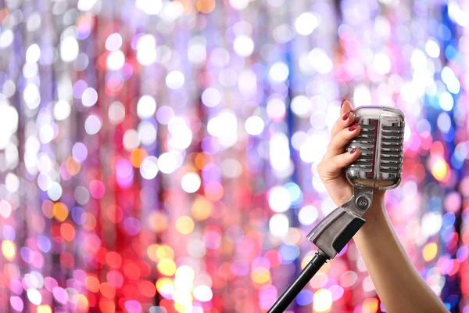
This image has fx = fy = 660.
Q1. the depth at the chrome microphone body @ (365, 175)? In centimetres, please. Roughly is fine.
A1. 83

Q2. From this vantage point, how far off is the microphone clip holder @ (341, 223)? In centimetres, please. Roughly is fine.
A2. 81

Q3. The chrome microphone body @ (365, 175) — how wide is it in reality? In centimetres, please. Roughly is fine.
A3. 6

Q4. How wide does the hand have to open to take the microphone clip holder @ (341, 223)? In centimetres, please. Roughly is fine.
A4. 4

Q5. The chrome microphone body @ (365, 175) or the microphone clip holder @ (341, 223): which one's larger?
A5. chrome microphone body

